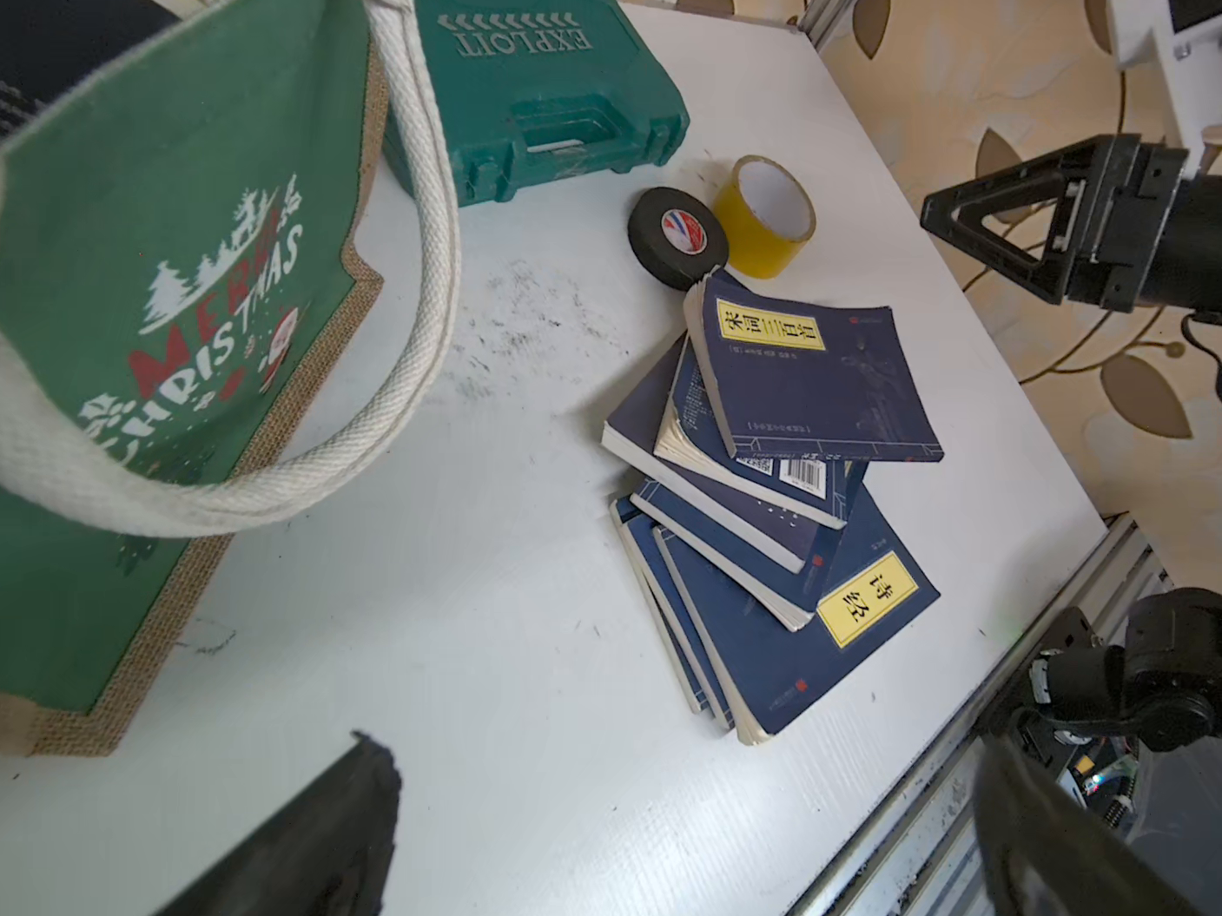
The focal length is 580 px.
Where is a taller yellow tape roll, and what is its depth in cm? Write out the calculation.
Location: (767, 215)
Endpoints: (723, 187), (797, 252)
Size in pixels = √((797 − 723)² + (252 − 187)²) = 98 px
True size ≈ 8.1 cm
Depth = focal length × true size ÷ size in pixels = 580 × 8.1 ÷ 98 = 47.9 cm
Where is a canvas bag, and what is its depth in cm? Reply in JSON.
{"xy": [118, 287], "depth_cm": 13.5}
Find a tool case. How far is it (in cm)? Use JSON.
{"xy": [558, 95], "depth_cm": 42.6}
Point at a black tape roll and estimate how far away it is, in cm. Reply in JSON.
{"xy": [680, 244], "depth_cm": 47.5}
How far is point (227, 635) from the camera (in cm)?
26.2
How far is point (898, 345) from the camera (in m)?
0.473
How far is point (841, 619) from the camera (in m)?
0.379
